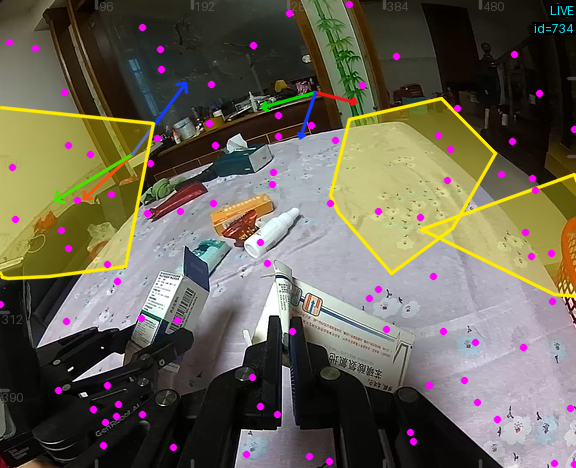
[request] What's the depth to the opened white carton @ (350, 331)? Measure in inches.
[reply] 5.1 in or so.
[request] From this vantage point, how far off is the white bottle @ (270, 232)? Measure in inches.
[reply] It's 13.1 in away.
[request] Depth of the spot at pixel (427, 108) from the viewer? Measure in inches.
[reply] Approximately 133.0 in.
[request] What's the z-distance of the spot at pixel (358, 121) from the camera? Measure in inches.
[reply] 47.8 in from the camera.
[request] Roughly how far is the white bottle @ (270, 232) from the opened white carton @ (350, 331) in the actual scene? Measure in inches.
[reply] It comes to 8.6 in.
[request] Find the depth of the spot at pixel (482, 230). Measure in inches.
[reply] About 9.4 in from the camera.
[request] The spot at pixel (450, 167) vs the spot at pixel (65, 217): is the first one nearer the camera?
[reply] Yes.
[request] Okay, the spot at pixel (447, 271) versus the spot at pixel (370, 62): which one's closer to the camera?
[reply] The spot at pixel (447, 271).
